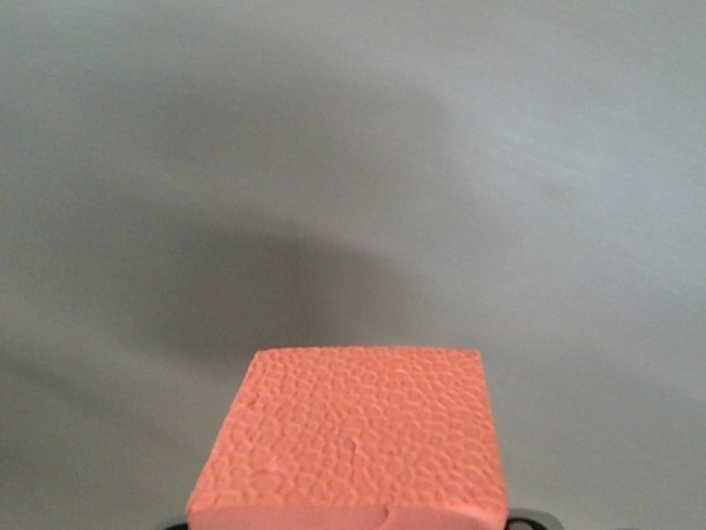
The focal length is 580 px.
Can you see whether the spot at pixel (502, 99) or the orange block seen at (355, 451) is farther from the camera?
the spot at pixel (502, 99)
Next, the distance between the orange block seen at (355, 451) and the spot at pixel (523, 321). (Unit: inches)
6.3 inches
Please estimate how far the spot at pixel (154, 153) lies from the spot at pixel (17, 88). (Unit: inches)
2.4 inches
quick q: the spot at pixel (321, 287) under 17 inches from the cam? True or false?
true
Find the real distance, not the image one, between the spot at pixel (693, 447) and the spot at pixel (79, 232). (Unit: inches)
11.8 inches
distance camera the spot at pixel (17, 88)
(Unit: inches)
9.9 inches
